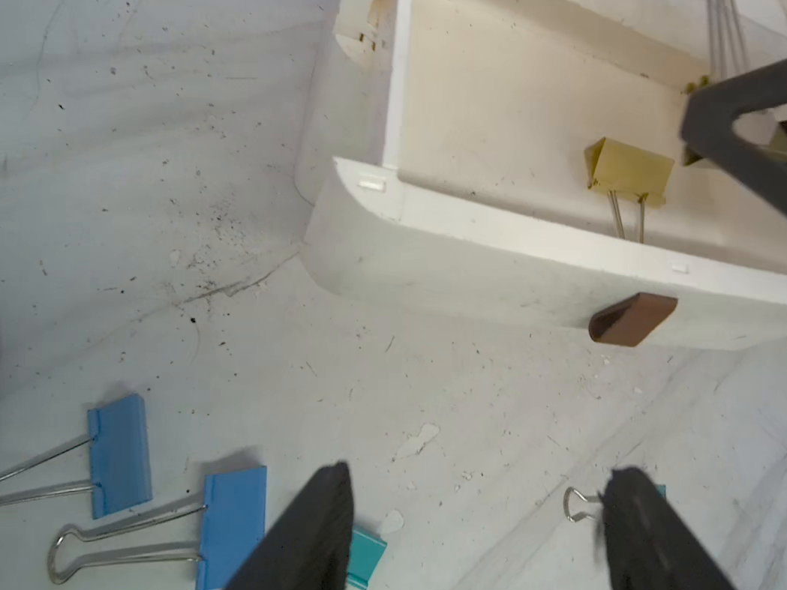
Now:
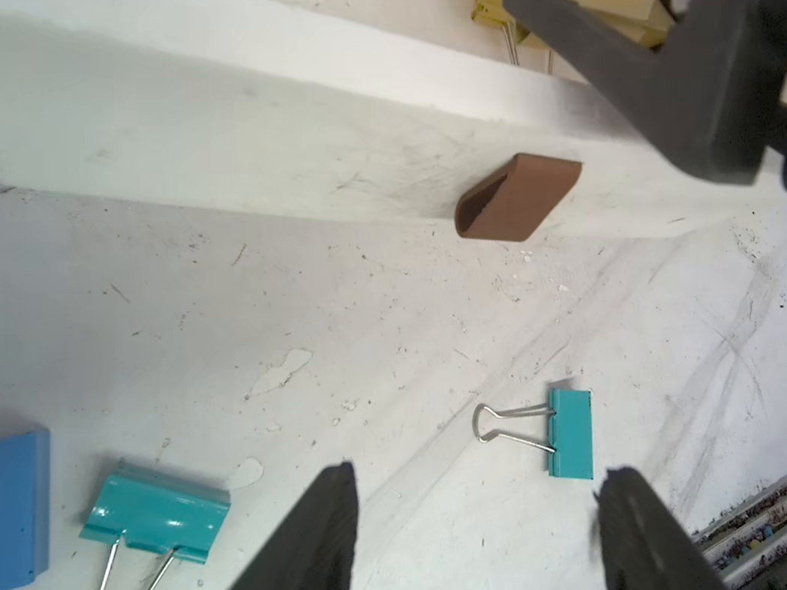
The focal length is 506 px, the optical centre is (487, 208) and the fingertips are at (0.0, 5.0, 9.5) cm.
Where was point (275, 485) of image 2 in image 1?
[412, 535]
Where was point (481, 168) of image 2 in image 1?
[613, 299]
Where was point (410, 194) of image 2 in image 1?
[561, 311]
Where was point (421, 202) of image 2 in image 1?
[566, 316]
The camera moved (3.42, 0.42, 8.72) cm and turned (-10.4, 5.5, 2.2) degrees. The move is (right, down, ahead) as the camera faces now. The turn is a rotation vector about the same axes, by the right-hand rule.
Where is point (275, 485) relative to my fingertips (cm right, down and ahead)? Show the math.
Same point in image 1: (412, 535)
Lens distortion: small
Without the rotation = (412, 535) rotated by (10.4, -5.5, -2.2) degrees = (381, 425)
Parallax in x = 381 − 275 = 106 px
Pixels from centre = 381 − 487 = -106 px
Depth = (focal length × move right − pixels from centre × move ahead) ÷ parallax = (506 × 3.42 − (-106) × 8.72) ÷ 106 = (1730.52 − (-924.32)) ÷ 106 = 2654.84 ÷ 106 = 25.0 cm
Right of the camera ≈ -10.5 cm
Down from the camera ≈ 12.9 cm
From the fingertips = (right, down, depth) − fingertips = (-10.5, 12.9, 25.0) − (0.0, 5.0, 9.5) = (-10.5, 7.9, 15.5) cm
Would closing now pinch that exact spot? no
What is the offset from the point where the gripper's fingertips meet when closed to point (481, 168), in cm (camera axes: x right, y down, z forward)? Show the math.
Same point in image 1: (613, 299)
Lens distortion: small
Without the rotation = (613, 299) rotated by (10.4, -5.5, -2.2) degrees = (562, 202)
Parallax in x = 562 − 481 = 81 px
Pixels from centre = 562 − 487 = 75 px
Depth = (focal length × move right − pixels from centre × move ahead) ÷ parallax = (506 × 3.42 − 75 × 8.72) ÷ 81 = (1730.52 − 654) ÷ 81 = 1076.52 ÷ 81 = 13.3 cm
Right of the camera = (x − centre x) × depth ÷ focal length = (481 − 487) × 13.3 ÷ 506 = -0.2 cm
Down from the camera = (y − centre y) × depth ÷ focal length = (168 − 208) × 13.3 ÷ 506 = -1.1 cm
From the fingertips = (right, down, depth) − fingertips = (-0.2, -1.1, 13.3) − (0.0, 5.0, 9.5) = (-0.2, -6.1, 3.8) cm
Would closing now pinch that exact spot? no
